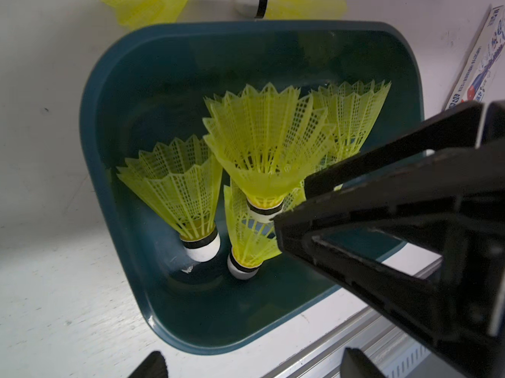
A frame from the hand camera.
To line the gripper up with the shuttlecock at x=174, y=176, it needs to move 45 mm to the left.
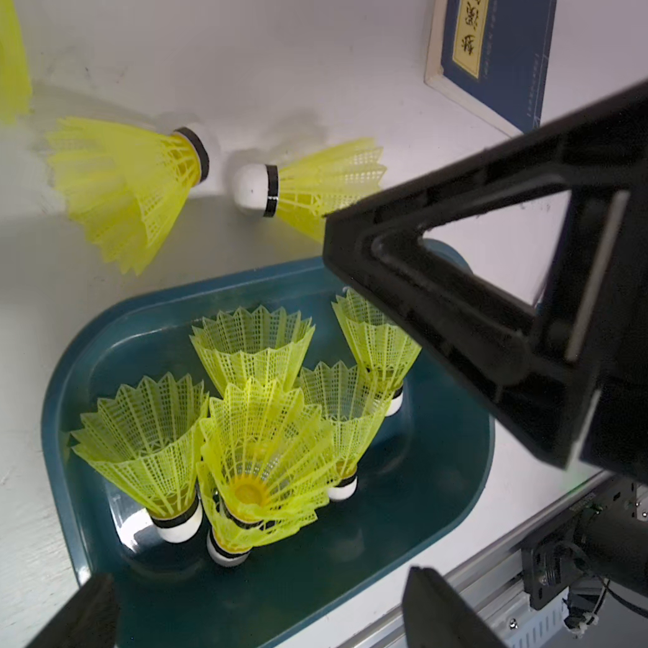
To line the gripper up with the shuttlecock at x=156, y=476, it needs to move 48 mm to the left.
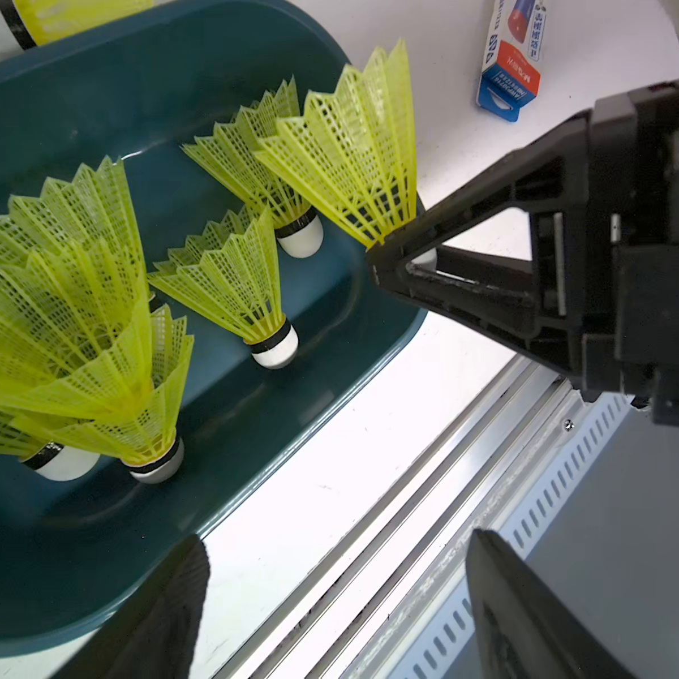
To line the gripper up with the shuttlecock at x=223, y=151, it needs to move 58 mm to the left.
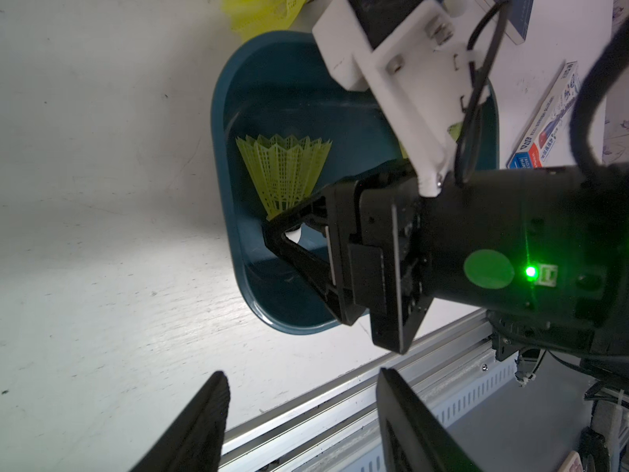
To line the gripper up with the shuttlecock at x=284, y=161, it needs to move 15 mm to the left.
